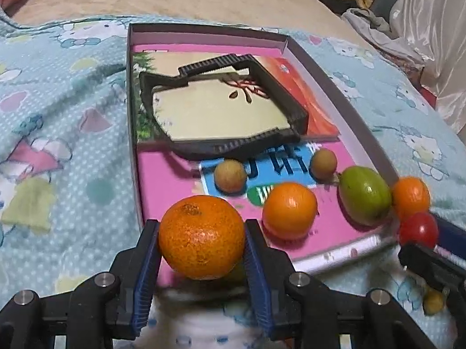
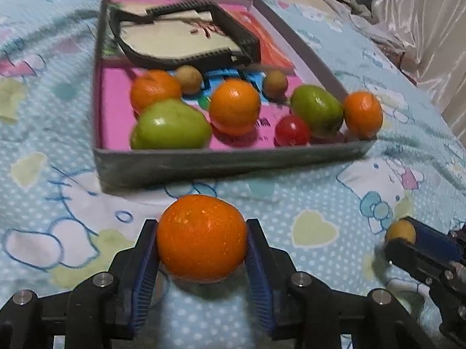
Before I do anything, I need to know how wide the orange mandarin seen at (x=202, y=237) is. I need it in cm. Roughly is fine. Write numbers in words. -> four centimetres
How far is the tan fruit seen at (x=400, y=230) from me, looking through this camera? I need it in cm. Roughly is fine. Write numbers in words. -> fifteen centimetres
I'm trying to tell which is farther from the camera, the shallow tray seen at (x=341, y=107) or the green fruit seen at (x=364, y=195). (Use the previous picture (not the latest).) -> the shallow tray
